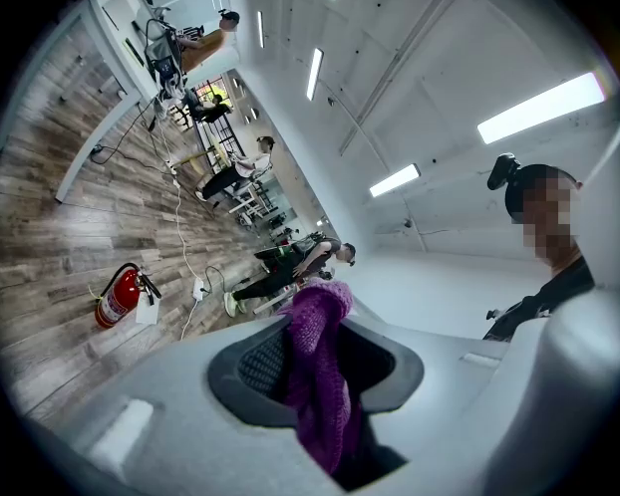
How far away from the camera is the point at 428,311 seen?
1426 mm

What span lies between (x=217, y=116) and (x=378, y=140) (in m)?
3.564

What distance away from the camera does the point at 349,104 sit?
2.340 metres

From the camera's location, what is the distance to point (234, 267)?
7.368 ft

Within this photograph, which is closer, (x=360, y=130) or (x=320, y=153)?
(x=360, y=130)

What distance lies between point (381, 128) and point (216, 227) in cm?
340.9

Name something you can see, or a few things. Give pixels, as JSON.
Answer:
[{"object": "cloth", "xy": [318, 370]}, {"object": "extinguisher", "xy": [119, 296]}]

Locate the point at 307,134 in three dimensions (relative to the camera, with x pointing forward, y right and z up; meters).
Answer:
(3.625, -0.076, 3.182)

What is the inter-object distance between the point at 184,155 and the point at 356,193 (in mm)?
4022

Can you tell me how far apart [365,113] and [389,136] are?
0.678 m

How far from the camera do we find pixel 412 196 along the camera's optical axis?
234.3 centimetres

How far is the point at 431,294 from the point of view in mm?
1600

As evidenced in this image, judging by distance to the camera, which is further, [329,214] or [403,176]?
[329,214]

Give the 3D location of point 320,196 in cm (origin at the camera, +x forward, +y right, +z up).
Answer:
(374.6, 26.9, 132.2)

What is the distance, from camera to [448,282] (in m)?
1.562

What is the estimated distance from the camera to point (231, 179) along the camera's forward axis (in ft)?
6.795

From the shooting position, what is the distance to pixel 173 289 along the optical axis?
91.8cm

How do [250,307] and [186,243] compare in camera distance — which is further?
[250,307]
